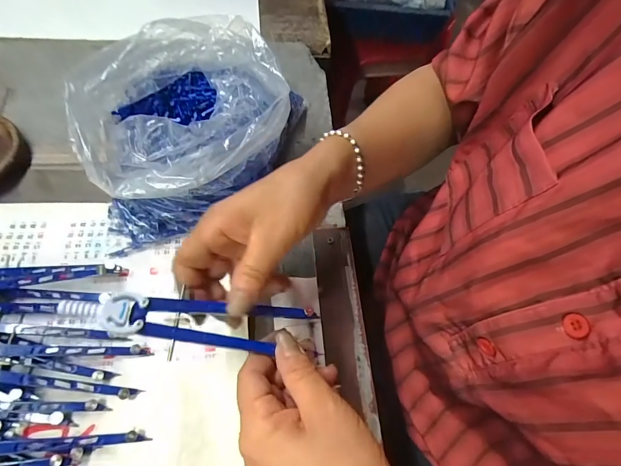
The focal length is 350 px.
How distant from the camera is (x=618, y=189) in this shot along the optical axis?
0.167m

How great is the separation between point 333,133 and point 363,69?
60.2cm

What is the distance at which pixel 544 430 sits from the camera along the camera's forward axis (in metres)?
0.190

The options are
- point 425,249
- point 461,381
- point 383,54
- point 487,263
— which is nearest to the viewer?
point 487,263

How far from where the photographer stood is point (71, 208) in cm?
34.2

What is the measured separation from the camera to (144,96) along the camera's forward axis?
348 mm

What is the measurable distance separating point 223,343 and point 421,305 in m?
0.158

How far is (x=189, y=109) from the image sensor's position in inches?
14.33

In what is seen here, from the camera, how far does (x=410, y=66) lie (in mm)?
832

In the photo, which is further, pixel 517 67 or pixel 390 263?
pixel 390 263

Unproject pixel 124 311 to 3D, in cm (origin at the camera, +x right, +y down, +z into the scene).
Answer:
(-10.8, 4.6, 20.2)

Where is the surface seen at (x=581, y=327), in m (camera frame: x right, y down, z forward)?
(0.143, 0.050, 0.183)

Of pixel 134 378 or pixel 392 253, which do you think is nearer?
pixel 134 378

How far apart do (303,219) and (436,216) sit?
0.479 ft

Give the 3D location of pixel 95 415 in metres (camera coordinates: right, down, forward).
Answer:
(-0.165, 0.140, 0.268)

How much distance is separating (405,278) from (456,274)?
8.3 cm

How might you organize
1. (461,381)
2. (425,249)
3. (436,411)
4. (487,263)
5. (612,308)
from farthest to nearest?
(436,411)
(425,249)
(461,381)
(487,263)
(612,308)

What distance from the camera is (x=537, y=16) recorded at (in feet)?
0.654

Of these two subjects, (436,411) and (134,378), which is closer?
(134,378)

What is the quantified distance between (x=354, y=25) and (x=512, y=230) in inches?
23.71

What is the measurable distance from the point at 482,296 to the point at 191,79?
346 millimetres

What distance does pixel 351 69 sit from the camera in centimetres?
78.1

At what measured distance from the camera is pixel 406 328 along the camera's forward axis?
14.15 inches
